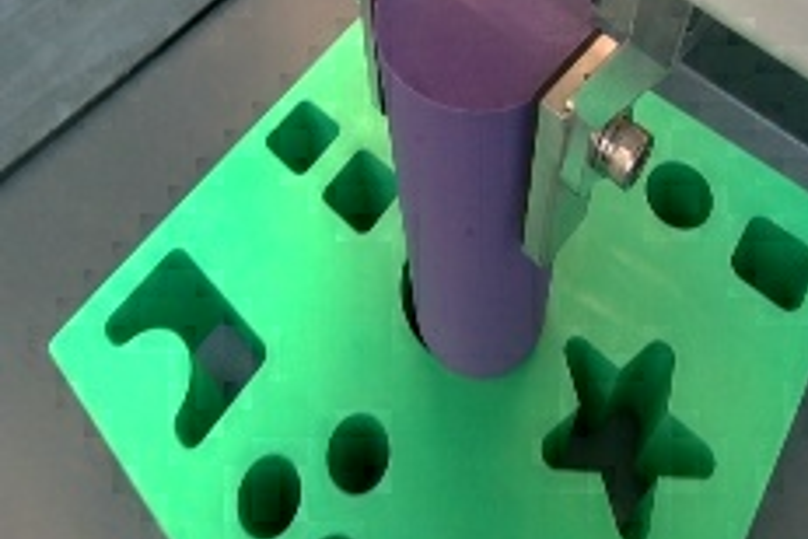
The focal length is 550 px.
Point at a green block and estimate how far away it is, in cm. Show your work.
Pixel: (330, 488)
Edges: (125, 266), (752, 517)
Size in pixels = √((752 - 125)² + (517 - 266)²) = 675 px
True size ≈ 24.2 cm
Distance = focal length × true size / size in pixels = 550 × 24.2 / 675 = 19.7 cm
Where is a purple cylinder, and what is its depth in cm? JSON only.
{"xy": [473, 22], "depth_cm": 12.0}
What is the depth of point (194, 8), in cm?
35.8
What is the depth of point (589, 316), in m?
0.202
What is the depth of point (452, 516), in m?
0.176
